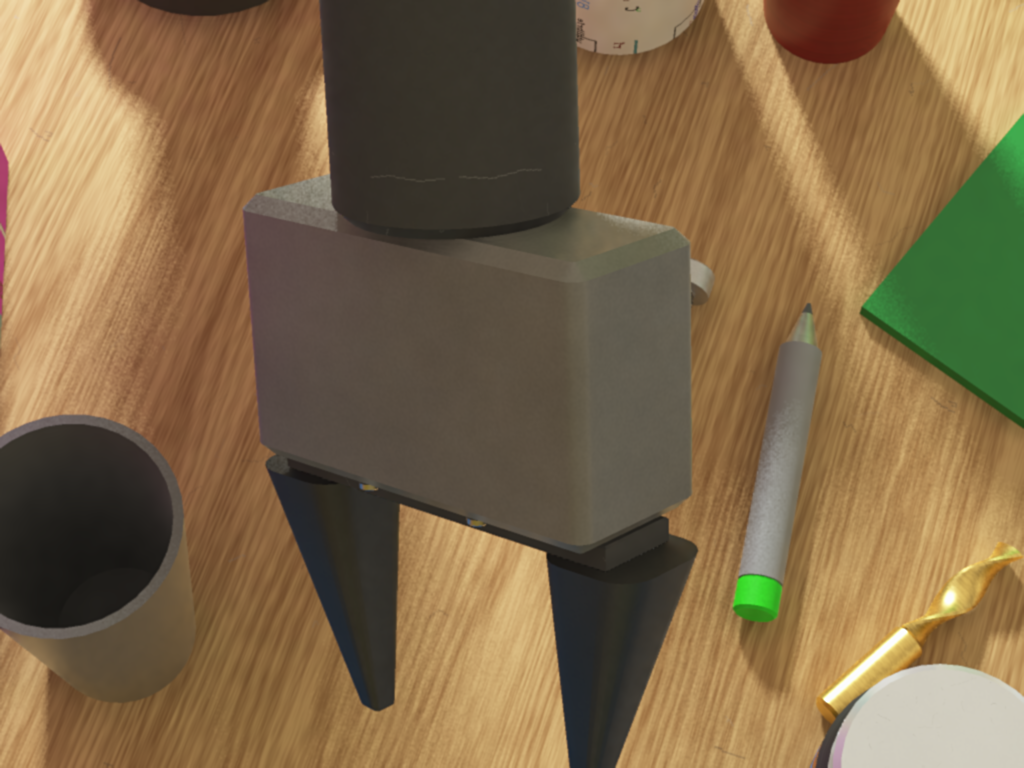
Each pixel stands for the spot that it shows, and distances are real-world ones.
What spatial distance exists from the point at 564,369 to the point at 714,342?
0.32 m

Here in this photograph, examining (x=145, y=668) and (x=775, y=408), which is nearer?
(x=145, y=668)

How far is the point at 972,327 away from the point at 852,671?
134 mm

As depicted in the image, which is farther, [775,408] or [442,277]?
[775,408]

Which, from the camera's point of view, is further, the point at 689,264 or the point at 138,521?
the point at 138,521

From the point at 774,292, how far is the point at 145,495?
23.7cm

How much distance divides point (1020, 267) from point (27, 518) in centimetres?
34.9

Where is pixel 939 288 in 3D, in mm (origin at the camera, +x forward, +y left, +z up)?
(761, -149, 33)

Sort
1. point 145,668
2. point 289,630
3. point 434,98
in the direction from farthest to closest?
point 289,630 → point 145,668 → point 434,98

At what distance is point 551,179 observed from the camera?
460 millimetres

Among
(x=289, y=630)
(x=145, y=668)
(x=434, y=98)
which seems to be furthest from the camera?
(x=289, y=630)

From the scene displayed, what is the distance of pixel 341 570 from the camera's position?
52.6cm

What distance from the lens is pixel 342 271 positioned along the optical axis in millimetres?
481

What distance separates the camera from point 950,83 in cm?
80.2

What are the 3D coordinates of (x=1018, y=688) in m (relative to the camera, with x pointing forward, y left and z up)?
(0.710, -0.164, -0.099)

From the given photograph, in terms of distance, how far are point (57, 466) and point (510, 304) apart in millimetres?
252

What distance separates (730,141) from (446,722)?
0.24 metres

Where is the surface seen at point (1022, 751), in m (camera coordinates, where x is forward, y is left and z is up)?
(0.582, -0.136, -0.098)

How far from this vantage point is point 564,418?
446 mm

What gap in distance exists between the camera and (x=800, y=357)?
0.74 m

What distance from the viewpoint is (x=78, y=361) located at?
0.76 metres

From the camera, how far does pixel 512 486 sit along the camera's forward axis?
462mm

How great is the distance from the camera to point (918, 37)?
2.656 ft
